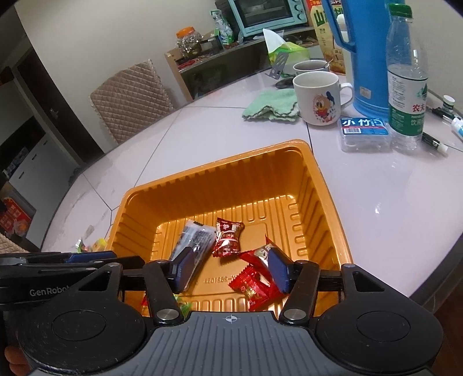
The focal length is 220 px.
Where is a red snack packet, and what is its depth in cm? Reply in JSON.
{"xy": [227, 243], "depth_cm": 25.1}
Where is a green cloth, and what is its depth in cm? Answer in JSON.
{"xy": [272, 105], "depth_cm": 40.6}
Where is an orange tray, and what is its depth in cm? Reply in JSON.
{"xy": [274, 188], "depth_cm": 28.5}
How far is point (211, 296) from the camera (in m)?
0.233
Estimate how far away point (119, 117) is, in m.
1.103
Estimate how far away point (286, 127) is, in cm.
39.3
